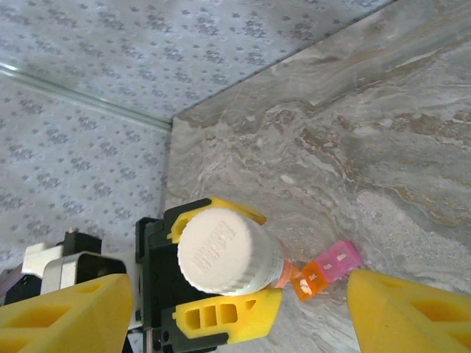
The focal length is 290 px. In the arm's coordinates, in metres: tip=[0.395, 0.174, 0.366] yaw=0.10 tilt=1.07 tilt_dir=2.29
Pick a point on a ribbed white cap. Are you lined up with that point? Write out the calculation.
Ribbed white cap: at (226, 251)
Going straight down, the gripper lands at: (468, 278)
Gap right in the picture ≈ -0.033 m
Gap up in the picture ≈ 0.015 m
Picture right, in the arm's axes = (cos(yaw), sin(yaw)) = (cos(0.10), sin(0.10)) = (0.995, 0.100)
Picture up, in the arm's axes = (-sin(yaw), cos(yaw)) = (-0.100, 0.995)
Move = gap right × picture right + gap up × picture up = -0.033 × (0.995, 0.100) + 0.015 × (-0.100, 0.995) = (-0.034, 0.012) m
Target = tip + move = (0.395, 0.174) + (-0.034, 0.012) = (0.361, 0.186) m
Distance to move = √((-0.034)² + 0.012²) = 0.036 m
Lined up (within 0.02 m)? 0.036 ≥ 0.02, so no
